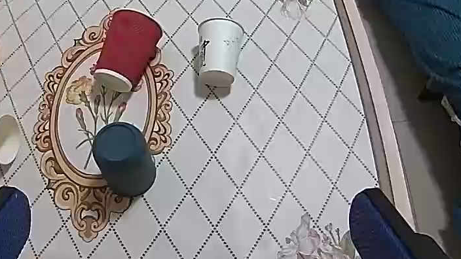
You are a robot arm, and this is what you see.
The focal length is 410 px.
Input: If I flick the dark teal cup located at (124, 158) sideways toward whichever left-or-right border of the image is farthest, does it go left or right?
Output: right
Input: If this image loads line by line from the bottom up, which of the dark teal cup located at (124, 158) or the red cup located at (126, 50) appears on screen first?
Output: the dark teal cup
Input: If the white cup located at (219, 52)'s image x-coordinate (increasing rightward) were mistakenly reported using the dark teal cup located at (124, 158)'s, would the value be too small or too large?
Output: too small
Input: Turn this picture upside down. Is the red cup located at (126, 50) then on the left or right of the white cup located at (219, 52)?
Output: right
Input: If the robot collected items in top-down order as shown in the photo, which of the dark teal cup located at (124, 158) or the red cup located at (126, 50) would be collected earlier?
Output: the red cup
